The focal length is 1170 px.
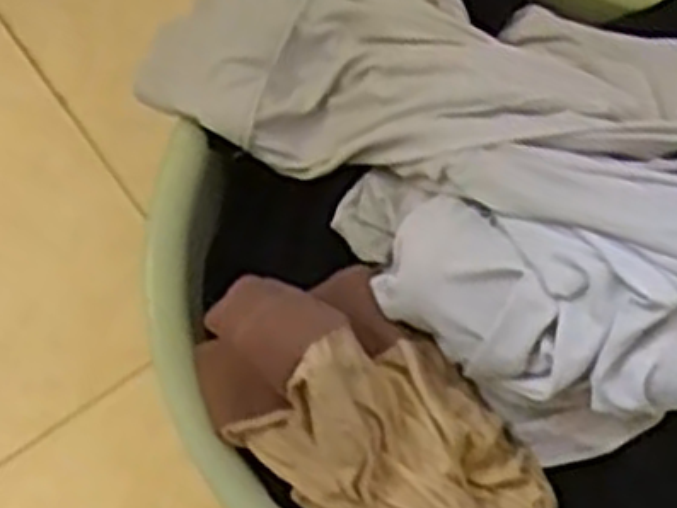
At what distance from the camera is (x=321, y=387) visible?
0.399 metres

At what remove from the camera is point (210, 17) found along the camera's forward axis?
513 millimetres

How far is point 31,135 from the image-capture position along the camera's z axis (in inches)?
24.91

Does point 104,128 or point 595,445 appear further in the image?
point 104,128

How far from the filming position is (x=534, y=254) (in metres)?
0.409

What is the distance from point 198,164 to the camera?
1.616 ft

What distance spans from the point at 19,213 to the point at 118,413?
12.2 centimetres

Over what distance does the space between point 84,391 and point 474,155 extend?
0.847 feet

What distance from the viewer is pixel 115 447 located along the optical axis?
0.579m

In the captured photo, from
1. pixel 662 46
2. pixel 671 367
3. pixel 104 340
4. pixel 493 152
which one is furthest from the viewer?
pixel 104 340

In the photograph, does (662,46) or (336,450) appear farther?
(662,46)

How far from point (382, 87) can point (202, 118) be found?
0.076m

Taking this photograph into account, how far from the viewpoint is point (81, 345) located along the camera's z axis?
0.600m

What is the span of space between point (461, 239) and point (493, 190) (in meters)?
0.022

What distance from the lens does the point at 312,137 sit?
501mm

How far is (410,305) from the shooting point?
432mm

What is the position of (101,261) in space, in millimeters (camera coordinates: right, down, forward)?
(-125, 4, 617)

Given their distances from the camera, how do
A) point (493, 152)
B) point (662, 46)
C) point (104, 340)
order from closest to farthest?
point (493, 152)
point (662, 46)
point (104, 340)

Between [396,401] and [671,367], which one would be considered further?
[396,401]

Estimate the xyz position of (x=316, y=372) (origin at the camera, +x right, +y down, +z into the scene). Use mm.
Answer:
(-8, 40, 398)

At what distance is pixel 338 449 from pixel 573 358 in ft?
0.286

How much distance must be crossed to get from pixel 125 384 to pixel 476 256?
24.1 cm

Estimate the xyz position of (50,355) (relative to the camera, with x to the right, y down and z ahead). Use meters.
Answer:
(-0.147, 0.052, 0.597)
